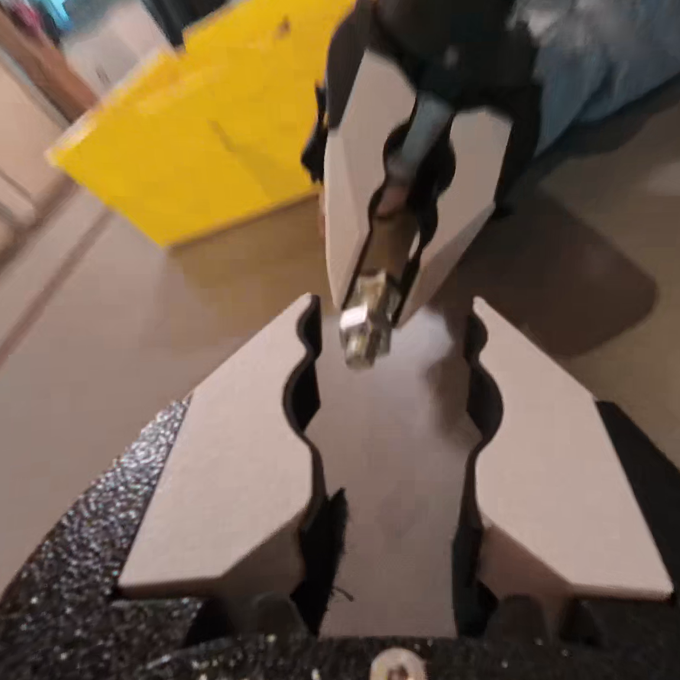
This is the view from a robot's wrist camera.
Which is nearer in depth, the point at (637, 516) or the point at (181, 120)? The point at (637, 516)
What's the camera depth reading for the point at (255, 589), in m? Roughly 0.067 m
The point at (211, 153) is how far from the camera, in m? Roughly 0.363 m
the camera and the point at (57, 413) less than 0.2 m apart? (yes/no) No
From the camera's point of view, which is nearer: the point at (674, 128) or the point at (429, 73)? The point at (429, 73)
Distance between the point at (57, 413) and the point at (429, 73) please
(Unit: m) Roughly 0.336 m
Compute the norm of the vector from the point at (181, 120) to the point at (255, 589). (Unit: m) Roughly 0.345 m
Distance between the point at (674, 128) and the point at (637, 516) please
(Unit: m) Roughly 0.248 m
